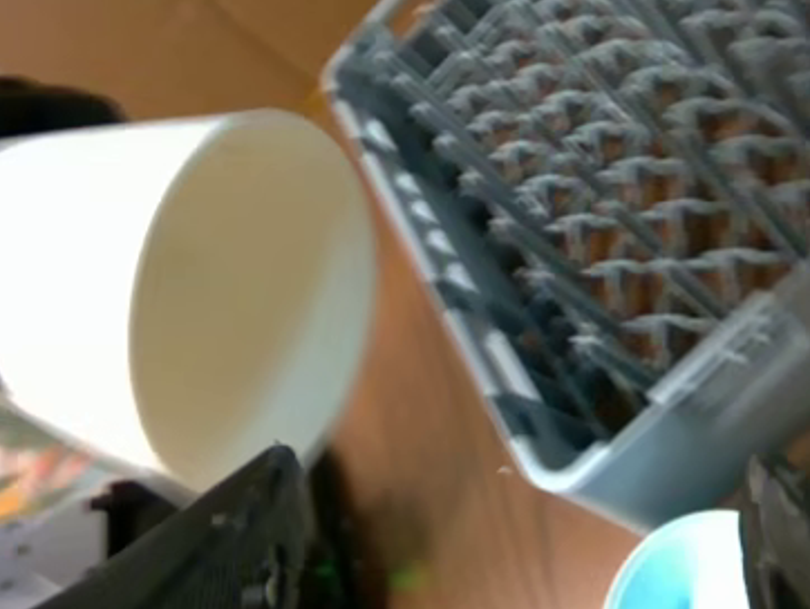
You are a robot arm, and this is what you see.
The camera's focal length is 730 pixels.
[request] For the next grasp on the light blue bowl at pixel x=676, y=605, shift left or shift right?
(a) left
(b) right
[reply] (b)
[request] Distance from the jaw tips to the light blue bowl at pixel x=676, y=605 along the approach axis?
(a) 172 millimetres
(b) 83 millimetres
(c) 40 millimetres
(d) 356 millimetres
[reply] (a)
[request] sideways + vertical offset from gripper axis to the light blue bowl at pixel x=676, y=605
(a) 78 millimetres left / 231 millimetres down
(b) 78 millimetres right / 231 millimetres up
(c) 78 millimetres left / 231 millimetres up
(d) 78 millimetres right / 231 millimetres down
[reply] (d)
